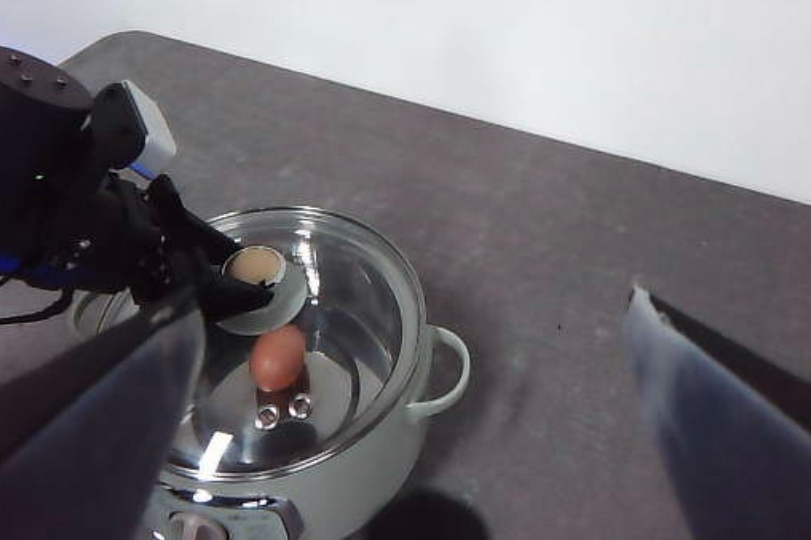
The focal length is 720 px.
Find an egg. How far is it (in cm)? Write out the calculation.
Location: (276, 357)
Opposite edges: (249, 358), (302, 358)
Size in the image = 302 − 249 = 53 px
Physical size ≈ 4.1 cm
Depth = focal length × physical size ÷ size in the image = 720 × 4.1 ÷ 53 = 55.7 cm
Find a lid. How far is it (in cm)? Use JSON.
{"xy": [347, 285], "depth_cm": 60.0}
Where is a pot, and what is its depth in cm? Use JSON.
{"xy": [280, 472], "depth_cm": 44.6}
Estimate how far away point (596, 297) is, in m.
0.726
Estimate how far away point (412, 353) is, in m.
0.511
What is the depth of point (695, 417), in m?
0.106
